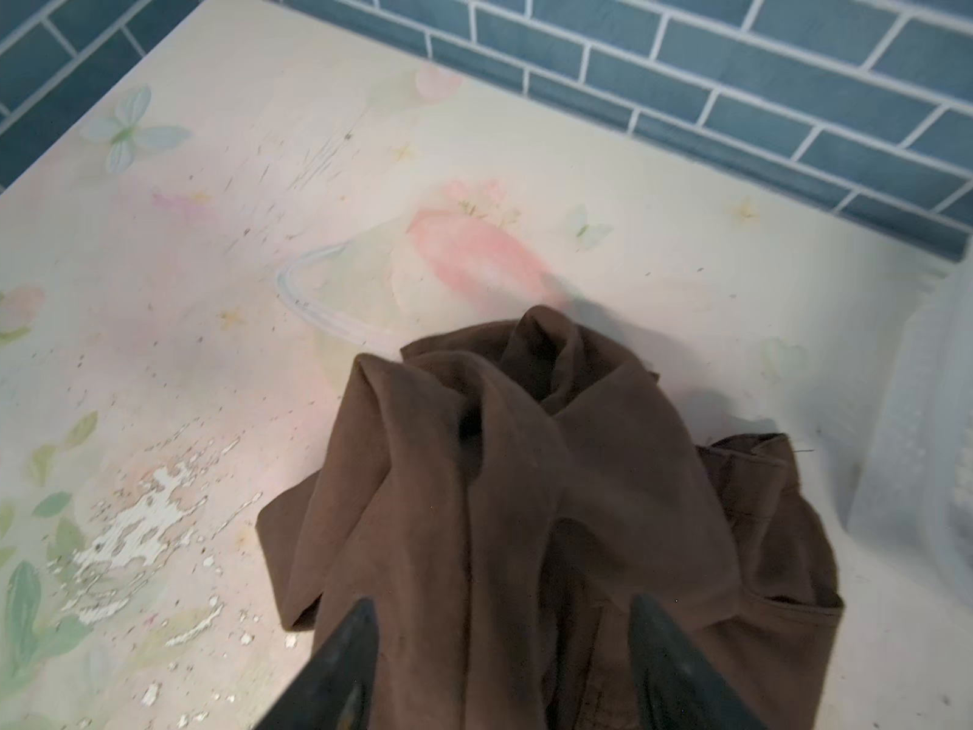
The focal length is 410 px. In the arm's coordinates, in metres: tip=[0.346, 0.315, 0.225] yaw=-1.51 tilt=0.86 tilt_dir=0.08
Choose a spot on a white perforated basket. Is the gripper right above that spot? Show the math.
White perforated basket: at (972, 328)
Spot straight below the gripper: (501, 579)
Offset right in the picture ≈ 0.268 m
Offset up in the picture ≈ 0.123 m
Picture right, in the arm's axes = (cos(yaw), sin(yaw)) = (cos(-1.51), sin(-1.51)) = (0.061, -0.998)
Picture up, in the arm's axes = (-sin(yaw), cos(yaw)) = (0.998, 0.061)
Move = offset right × picture right + offset up × picture up = 0.268 × (0.061, -0.998) + 0.123 × (0.998, 0.061) = (0.139, -0.260) m
Target = tip + move = (0.346, 0.315) + (0.139, -0.260) = (0.485, 0.055) m
Distance to move = √(0.139² + (-0.260)²) = 0.295 m
Lined up (within 0.02 m)? 0.295 ≥ 0.02, so no
